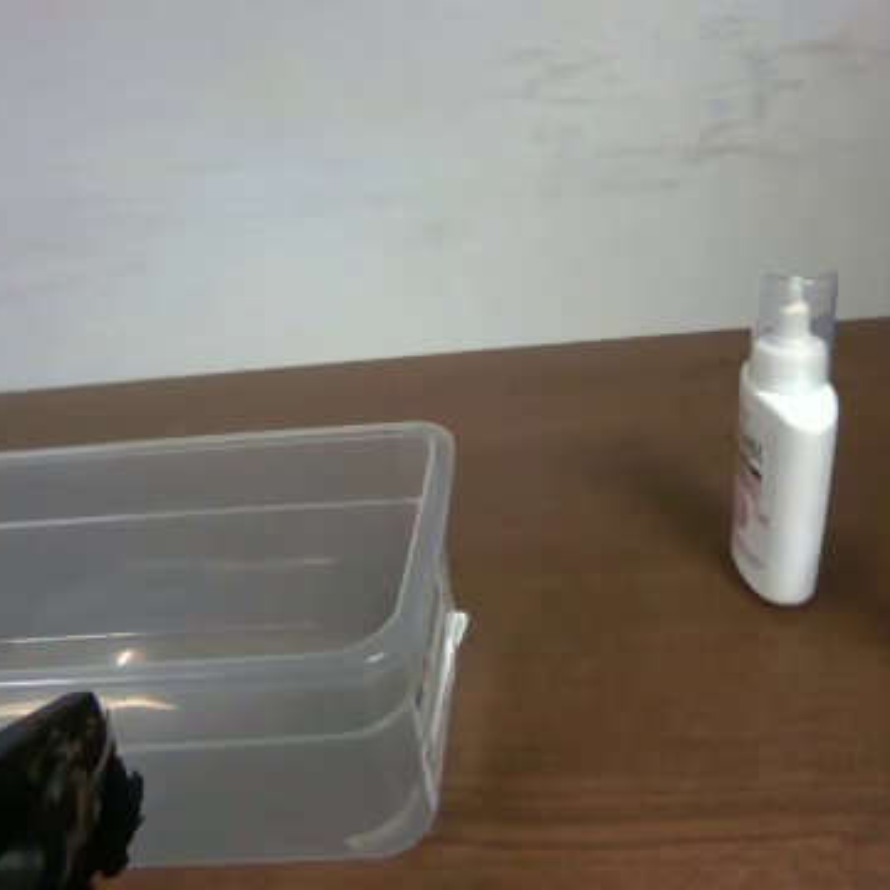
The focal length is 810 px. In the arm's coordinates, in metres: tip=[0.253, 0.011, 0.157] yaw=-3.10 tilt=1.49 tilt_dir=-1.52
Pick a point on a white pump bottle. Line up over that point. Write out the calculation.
White pump bottle: pixel (784, 391)
Going straight down, the gripper lands: below the image
Offset right in the image ~ 0.103 m
Offset up in the image ~ 0.211 m
Image right, in the arm's axes = (cos(yaw), sin(yaw)) = (cos(-3.10), sin(-3.10)) = (-0.999, -0.042)
Image up, in the arm's axes = (-sin(yaw), cos(yaw)) = (0.042, -0.999)
Move = offset right * image right + offset up * image up = 0.103 * (-0.999, -0.042) + 0.211 * (0.042, -0.999) = (-0.094, -0.215) m
New position = tip + move = (0.253, 0.011) + (-0.094, -0.215) = (0.159, -0.204) m
Distance to move = sqrt((-0.094)**2 + (-0.215)**2) = 0.235 m
Already lined up (within 0.02 m)? 0.235 >= 0.02, so no
